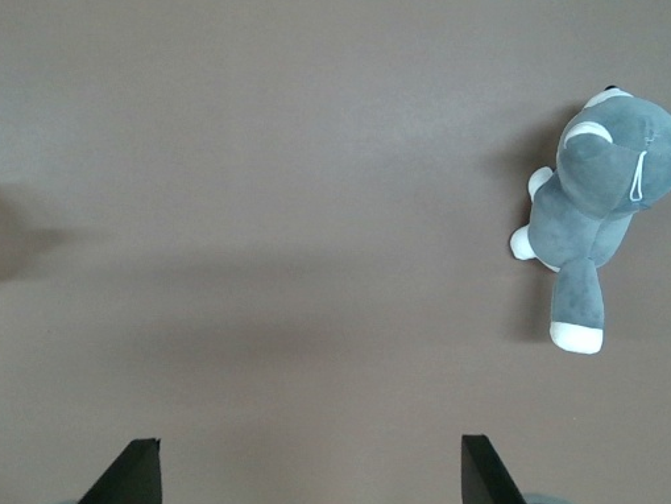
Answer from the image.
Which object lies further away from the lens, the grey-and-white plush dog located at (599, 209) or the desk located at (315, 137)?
desk
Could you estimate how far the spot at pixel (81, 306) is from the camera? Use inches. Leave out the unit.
25.6
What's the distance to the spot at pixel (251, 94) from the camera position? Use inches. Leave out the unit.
23.9
